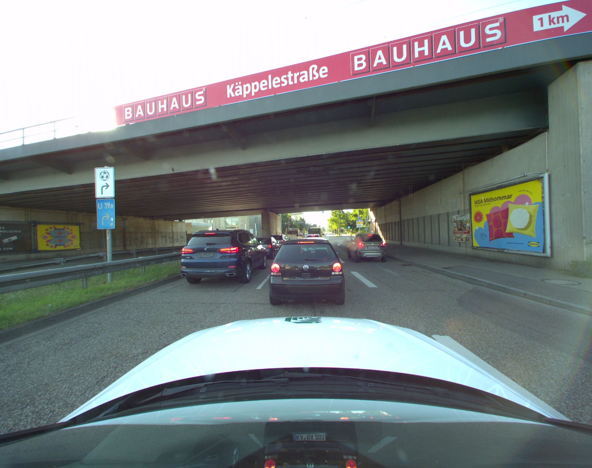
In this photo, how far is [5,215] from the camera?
18.9m

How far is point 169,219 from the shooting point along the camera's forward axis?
40.0 meters

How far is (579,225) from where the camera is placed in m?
6.51

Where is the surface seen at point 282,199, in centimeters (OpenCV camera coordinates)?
(-178, -330, 2264)

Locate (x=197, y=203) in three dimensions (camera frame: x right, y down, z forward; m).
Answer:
(-10.49, -2.95, 22.59)

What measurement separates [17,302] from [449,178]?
57.8ft

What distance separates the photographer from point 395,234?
76.0 ft

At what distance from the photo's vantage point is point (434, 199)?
14966 mm

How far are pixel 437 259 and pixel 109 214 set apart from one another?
36.3 metres

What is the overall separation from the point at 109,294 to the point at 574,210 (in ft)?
42.7

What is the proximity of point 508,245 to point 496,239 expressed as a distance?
605 mm

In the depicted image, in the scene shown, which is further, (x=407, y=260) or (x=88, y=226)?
(x=88, y=226)

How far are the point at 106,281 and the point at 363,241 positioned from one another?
411 inches

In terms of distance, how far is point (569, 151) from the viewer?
6.71 metres

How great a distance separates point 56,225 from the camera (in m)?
22.5

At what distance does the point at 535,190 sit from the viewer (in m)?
7.65

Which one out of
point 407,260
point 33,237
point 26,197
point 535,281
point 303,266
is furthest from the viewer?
point 33,237

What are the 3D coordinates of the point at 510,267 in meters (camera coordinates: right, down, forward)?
(7.42, 1.20, 7.81)

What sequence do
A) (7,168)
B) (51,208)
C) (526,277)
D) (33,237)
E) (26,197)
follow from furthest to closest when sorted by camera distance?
(51,208) > (33,237) > (26,197) > (7,168) > (526,277)

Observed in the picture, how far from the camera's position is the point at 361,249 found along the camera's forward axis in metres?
11.4

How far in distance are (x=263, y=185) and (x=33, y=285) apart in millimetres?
12873

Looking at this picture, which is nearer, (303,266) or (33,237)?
(303,266)

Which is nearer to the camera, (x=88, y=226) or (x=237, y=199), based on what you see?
(x=237, y=199)
